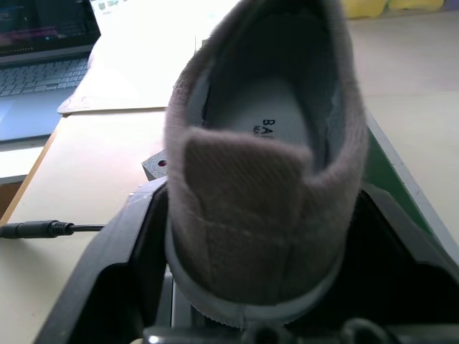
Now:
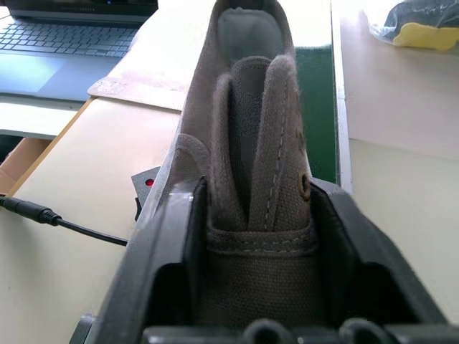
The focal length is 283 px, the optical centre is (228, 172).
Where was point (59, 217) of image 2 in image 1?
[72, 224]
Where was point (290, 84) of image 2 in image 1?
moved
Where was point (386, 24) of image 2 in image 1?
out of view
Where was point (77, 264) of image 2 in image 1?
hidden
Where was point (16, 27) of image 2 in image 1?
out of view
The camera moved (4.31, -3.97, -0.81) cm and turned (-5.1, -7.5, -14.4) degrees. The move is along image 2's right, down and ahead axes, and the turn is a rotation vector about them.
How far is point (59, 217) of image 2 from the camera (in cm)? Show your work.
Match in image 1: (72, 224)
Lens distortion: small
Corrected for the turn = (72, 224) rotated by (5.1, 7.5, 14.4) degrees = (113, 163)
Disparity in x = 113 − 59 = 54 px
Pixels from centre = 113 − 228 = -115 px
Depth = (focal length × move right − pixels from centre × move ahead) / disparity = (283 × 4.31 − (-115) × (-0.81)) / 54 = (1219.73 − 93.15) / 54 = 1126.58 / 54 = 20.9 cm
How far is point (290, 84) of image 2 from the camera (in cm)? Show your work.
Match in image 1: it moved, so can't triangulate
Estimated depth ≈ 8.0 cm
